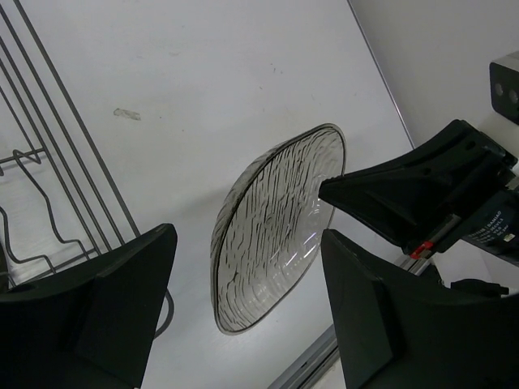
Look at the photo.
If the jaws kept going straight ahead, would they pass within 2.3 cm of the translucent grey-beige plate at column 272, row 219? (Y/N)
N.

How far into the scene is the translucent grey-beige plate, counting from the camera in cm? Roughly is fine.
The range from the camera to the translucent grey-beige plate is 21 cm.

